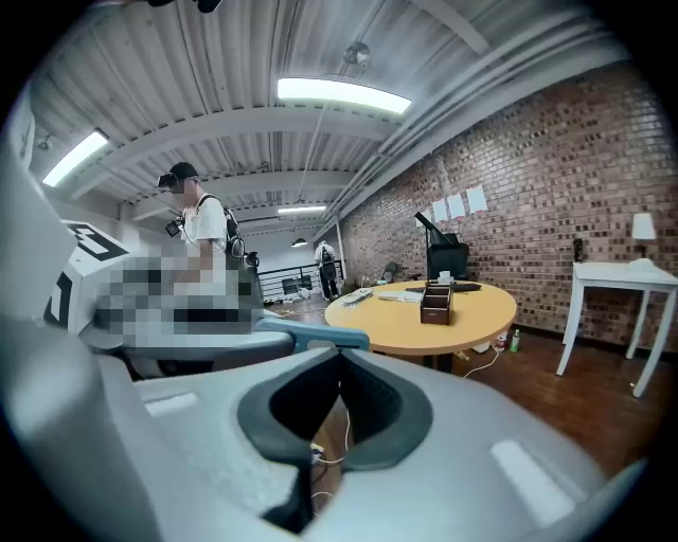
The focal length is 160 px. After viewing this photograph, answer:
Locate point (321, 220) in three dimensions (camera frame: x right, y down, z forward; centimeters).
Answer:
(-66.1, -163.9, 519.8)

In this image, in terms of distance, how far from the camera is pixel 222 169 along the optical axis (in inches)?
91.38

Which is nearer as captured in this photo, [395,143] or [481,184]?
[481,184]

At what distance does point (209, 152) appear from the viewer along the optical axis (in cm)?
176.7

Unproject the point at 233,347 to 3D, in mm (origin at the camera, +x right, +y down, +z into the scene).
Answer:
(-62, 45, 77)

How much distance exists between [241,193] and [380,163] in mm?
2769

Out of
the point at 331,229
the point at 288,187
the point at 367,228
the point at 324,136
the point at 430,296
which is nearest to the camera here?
the point at 430,296

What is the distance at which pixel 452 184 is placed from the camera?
170.9 cm

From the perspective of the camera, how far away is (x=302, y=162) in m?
2.78

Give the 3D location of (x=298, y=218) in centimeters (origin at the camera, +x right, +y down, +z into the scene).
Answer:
(-139.6, -165.7, 495.8)

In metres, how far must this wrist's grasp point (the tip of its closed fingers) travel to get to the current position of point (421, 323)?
0.54

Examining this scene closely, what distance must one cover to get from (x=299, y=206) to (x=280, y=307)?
259.3 centimetres

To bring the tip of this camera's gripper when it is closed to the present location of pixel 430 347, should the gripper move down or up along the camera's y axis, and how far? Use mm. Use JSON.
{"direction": "down", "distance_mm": 161}

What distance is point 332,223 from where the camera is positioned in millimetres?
5112

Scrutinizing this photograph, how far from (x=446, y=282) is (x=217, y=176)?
4001mm

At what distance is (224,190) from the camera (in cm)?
258.0

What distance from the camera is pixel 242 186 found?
2.69 meters

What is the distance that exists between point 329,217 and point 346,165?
218.2 cm

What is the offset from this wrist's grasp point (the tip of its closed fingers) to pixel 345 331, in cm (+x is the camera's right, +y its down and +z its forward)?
(1.1, 0.3, 3.1)

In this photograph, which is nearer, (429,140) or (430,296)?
(430,296)

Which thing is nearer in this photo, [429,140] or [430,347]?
[430,347]

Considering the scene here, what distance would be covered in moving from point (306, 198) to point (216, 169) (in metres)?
2.54

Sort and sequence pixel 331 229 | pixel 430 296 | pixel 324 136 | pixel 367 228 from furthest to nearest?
1. pixel 331 229
2. pixel 367 228
3. pixel 324 136
4. pixel 430 296

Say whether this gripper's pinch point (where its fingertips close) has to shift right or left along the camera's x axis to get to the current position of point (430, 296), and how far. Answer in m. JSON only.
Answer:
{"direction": "right", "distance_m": 0.340}

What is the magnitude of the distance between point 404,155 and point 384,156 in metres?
0.43

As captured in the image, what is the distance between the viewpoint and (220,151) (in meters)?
1.85

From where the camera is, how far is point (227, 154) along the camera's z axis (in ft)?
6.40
